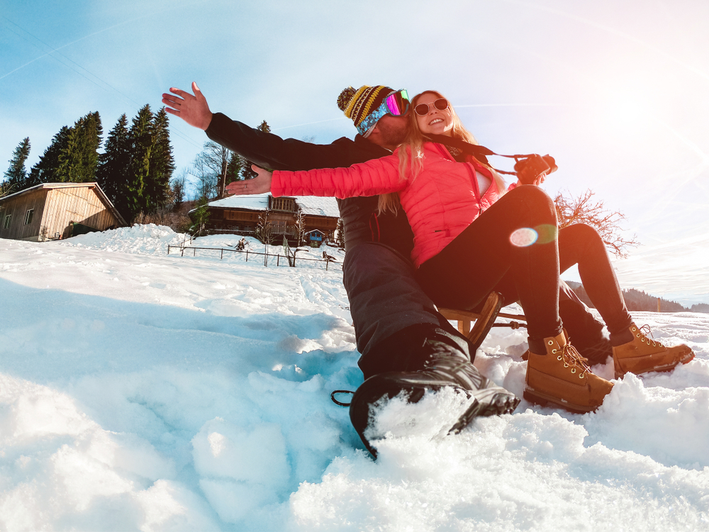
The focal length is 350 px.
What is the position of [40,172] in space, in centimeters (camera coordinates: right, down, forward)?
(-3342, -991, 3731)

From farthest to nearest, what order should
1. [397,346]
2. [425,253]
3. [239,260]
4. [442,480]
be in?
1. [239,260]
2. [425,253]
3. [397,346]
4. [442,480]

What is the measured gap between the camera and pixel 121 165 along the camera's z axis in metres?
36.1

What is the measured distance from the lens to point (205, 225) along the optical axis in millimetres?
27688

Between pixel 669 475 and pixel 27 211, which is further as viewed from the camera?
pixel 27 211

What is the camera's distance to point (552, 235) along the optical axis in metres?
1.35

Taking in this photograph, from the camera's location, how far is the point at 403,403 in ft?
2.79

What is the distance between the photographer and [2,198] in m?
22.3

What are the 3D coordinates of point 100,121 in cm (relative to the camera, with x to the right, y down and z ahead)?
(-2830, -1607, 3909)

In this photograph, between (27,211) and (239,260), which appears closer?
(239,260)

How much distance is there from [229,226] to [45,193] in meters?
11.0

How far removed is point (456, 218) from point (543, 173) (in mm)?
503

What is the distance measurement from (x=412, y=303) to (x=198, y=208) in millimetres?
29863

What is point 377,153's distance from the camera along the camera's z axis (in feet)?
6.75

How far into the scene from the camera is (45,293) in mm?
1769

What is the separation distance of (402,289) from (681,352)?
4.38 ft

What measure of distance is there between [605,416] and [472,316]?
2.18 ft

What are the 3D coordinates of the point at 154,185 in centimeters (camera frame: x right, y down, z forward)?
(-2036, -818, 3569)

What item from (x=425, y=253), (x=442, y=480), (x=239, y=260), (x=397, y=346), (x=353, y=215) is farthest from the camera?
(x=239, y=260)

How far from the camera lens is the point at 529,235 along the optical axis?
136 centimetres

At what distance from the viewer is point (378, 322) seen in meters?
1.30

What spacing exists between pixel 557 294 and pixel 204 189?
153ft

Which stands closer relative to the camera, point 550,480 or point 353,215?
point 550,480
